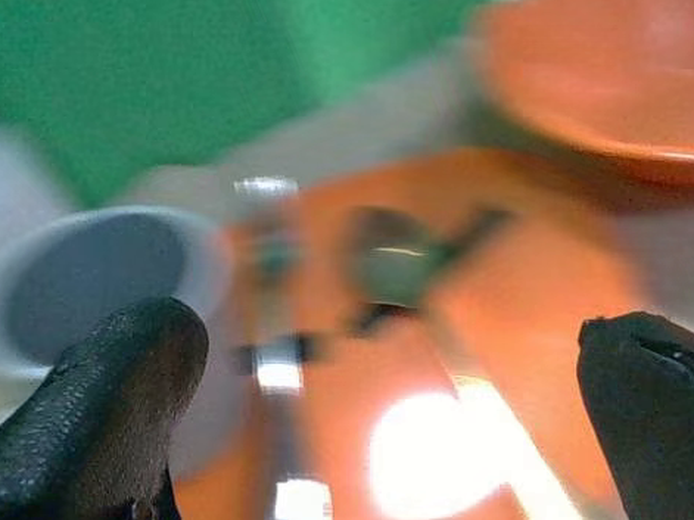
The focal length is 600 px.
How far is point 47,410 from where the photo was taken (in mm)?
64

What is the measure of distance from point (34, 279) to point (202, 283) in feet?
0.21

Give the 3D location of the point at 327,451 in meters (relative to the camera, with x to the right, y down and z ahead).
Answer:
(-0.007, 0.071, 0.217)

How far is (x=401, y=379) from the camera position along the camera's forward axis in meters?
0.23

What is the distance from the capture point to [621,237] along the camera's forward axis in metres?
0.24

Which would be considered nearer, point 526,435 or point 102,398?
point 102,398

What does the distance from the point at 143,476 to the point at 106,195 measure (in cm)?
34.1

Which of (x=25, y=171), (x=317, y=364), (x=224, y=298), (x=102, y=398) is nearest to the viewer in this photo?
(x=102, y=398)

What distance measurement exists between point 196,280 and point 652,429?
139 millimetres

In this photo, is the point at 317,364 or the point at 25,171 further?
the point at 25,171

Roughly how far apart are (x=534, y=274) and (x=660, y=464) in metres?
0.17

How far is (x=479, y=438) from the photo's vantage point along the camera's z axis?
204 mm

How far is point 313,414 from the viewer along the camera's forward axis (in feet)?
0.76

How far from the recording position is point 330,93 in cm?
39.7

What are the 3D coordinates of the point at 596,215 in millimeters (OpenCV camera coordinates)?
(105, -18, 253)

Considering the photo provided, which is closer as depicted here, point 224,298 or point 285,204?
point 224,298

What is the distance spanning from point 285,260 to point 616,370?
0.743 ft

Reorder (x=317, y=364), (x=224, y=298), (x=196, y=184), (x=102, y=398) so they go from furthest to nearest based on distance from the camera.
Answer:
(x=196, y=184), (x=317, y=364), (x=224, y=298), (x=102, y=398)

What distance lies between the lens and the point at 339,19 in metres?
0.37

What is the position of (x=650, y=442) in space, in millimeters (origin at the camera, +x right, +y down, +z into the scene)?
(40, 24, 79)

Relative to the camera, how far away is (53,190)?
32.7cm

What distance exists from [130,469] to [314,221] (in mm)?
251

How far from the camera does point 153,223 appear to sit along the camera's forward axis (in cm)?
21.4
